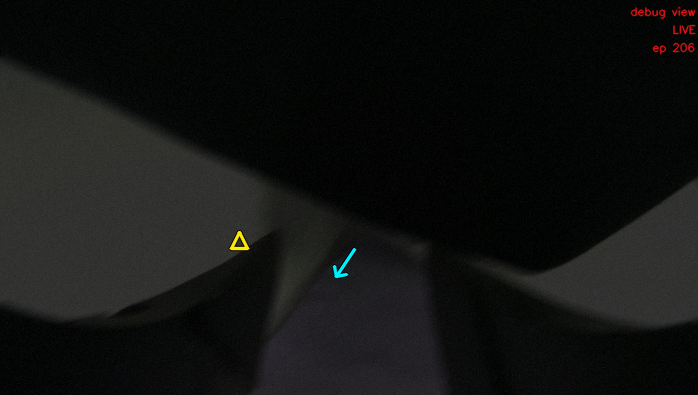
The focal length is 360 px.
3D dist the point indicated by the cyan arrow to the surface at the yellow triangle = 45 millimeters
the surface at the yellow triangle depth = 150 millimeters
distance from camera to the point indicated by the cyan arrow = 159 millimeters
